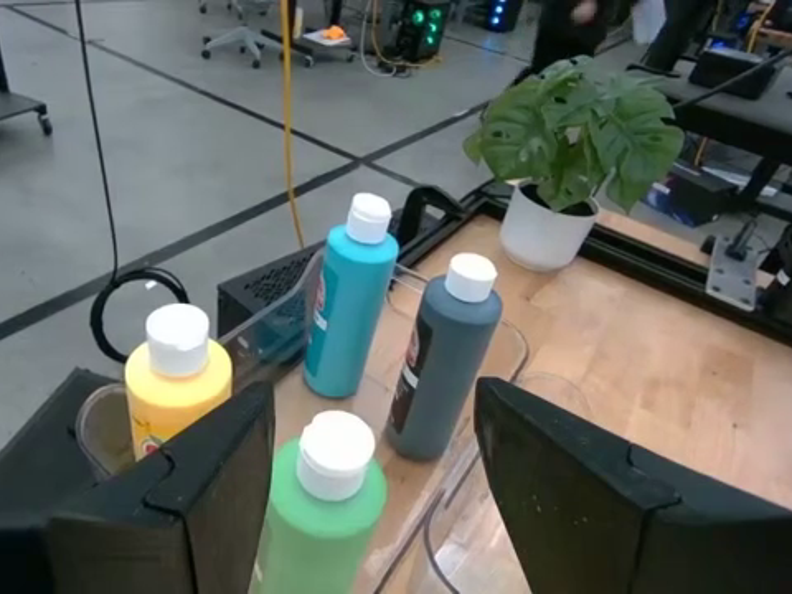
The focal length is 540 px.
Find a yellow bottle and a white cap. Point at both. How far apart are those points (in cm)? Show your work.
Yellow bottle: at (179, 365), depth ~ 23.7 cm
White cap: at (337, 444), depth ~ 19.8 cm
Difference across the image ~ 7.3 cm
Depth difference = 23.7 - 19.8 = 3.9 cm
Distance = sqrt(difference across the image**2 + depth difference**2) = sqrt(7.3**2 + 3.9**2) = 8.3 cm
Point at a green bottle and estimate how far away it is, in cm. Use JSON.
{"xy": [329, 480], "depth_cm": 19.8}
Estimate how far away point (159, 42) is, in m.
4.071
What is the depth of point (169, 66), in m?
3.674
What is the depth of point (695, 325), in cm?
60.0
